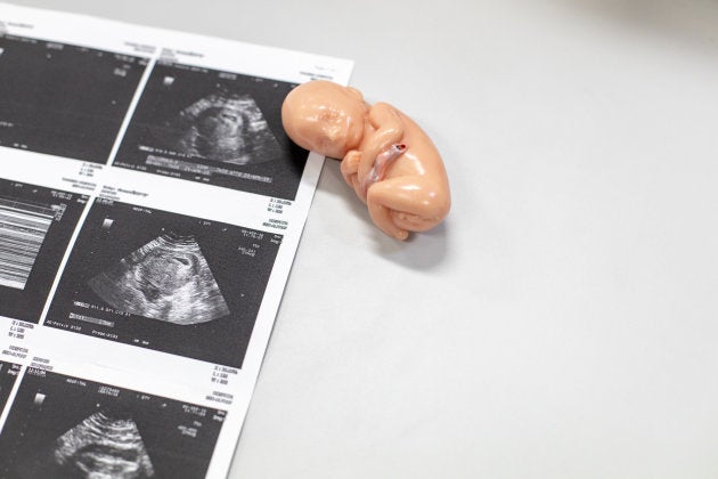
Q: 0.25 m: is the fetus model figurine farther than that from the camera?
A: yes
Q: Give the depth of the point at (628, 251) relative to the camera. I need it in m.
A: 0.41 m
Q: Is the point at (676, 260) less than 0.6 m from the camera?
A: yes
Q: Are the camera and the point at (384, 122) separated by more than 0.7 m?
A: no
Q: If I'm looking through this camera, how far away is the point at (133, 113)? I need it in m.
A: 0.43 m
